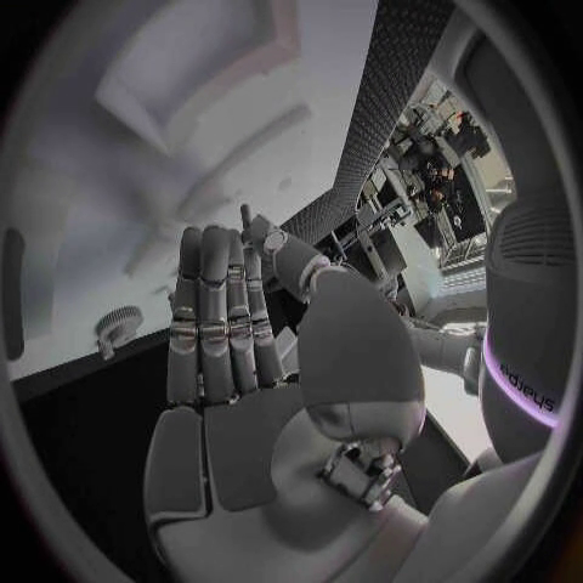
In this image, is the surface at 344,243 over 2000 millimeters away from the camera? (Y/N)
N
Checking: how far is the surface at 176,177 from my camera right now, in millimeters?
Around 76 millimeters.
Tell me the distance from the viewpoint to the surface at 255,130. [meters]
0.083 meters from the camera.
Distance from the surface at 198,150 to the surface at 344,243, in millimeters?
About 1212 millimeters.
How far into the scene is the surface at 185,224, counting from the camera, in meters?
It's roughly 0.114 meters from the lens.
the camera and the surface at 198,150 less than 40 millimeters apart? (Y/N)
N
